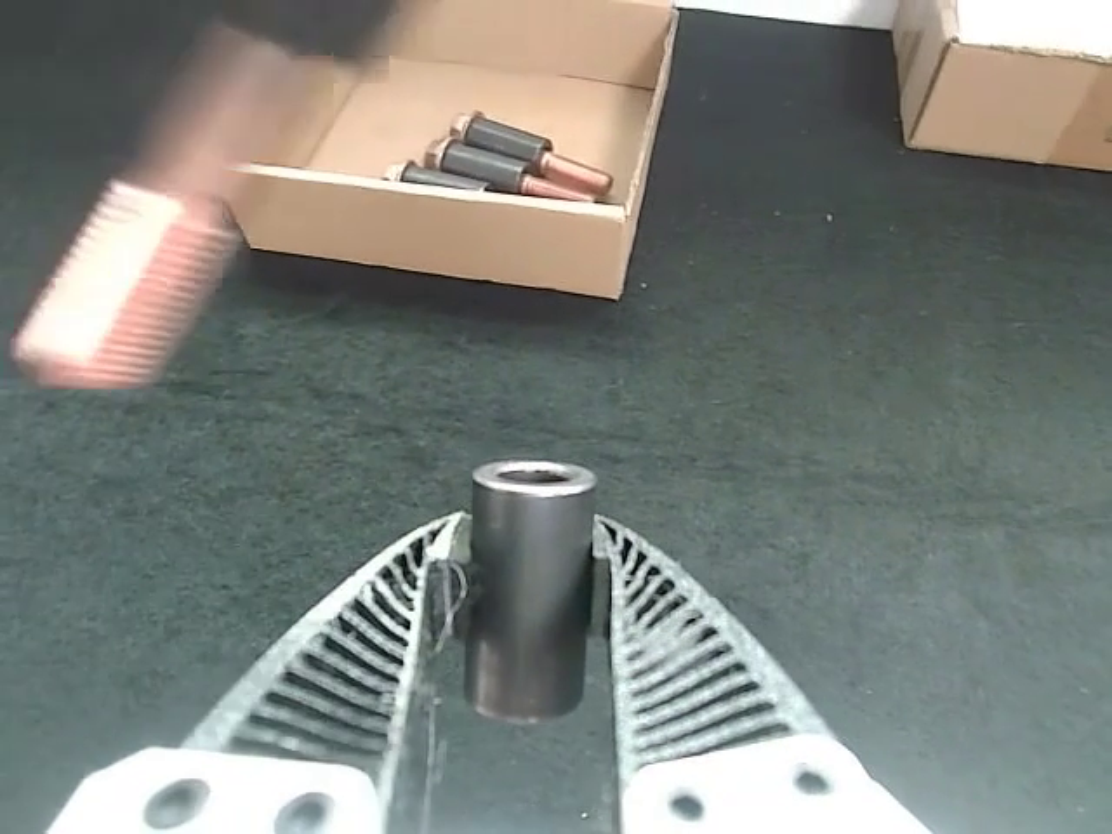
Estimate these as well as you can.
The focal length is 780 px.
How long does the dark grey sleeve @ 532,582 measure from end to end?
~42 millimeters

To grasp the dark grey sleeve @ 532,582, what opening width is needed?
~20 millimeters

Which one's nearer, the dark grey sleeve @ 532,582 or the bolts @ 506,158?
The dark grey sleeve

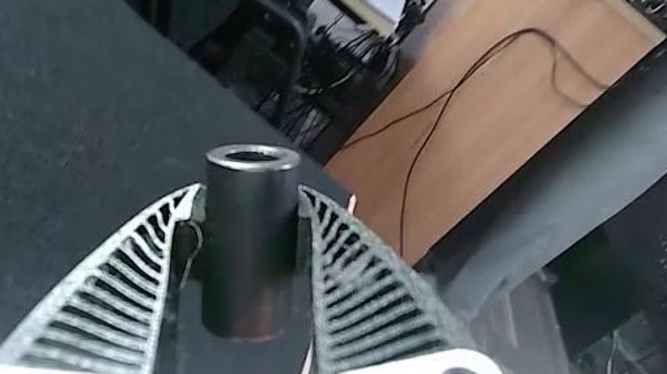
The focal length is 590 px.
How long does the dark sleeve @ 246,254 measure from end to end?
~41 millimeters

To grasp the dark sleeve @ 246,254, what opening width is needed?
~20 millimeters

